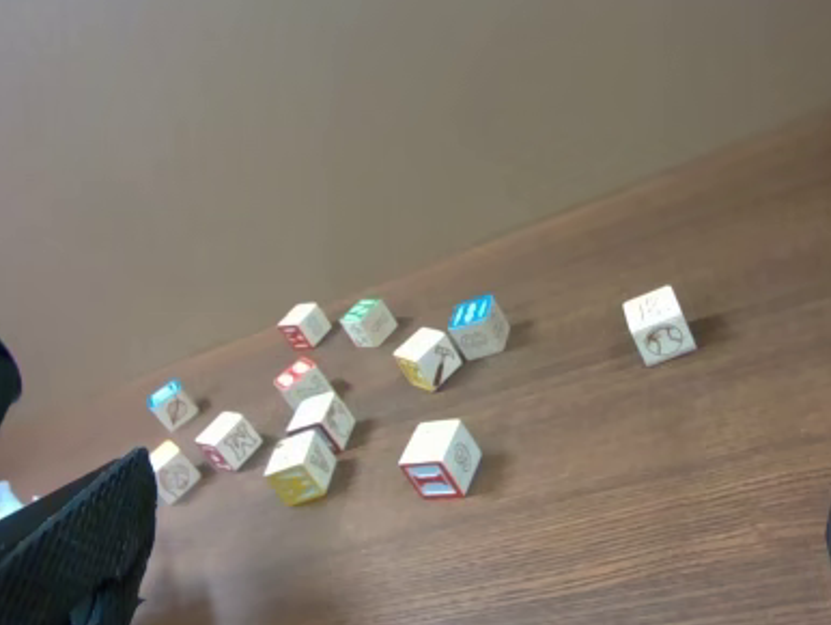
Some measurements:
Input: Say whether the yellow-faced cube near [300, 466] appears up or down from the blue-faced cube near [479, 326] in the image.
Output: Down
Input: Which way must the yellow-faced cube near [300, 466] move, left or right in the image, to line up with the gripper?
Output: Right
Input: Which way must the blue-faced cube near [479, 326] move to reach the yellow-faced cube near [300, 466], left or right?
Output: Left
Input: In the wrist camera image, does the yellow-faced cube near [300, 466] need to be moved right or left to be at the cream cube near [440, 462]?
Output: Right
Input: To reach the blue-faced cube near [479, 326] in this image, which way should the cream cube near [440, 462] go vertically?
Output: Up
